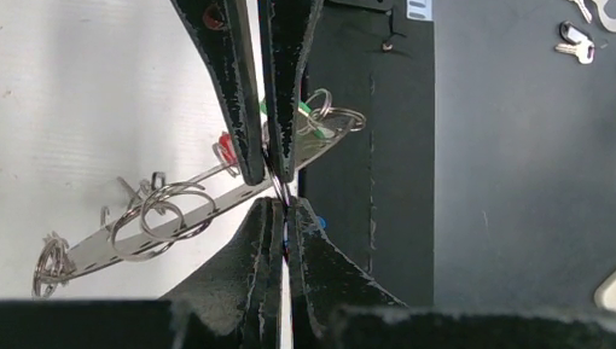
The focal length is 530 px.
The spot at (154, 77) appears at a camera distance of 15.1 in.
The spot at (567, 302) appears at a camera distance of 21.8 in.
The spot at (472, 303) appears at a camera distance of 19.8 in.
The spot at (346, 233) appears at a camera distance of 17.6 in.
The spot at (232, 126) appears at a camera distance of 5.2 in.
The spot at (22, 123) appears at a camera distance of 13.7 in.
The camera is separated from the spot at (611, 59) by 23.3 in.
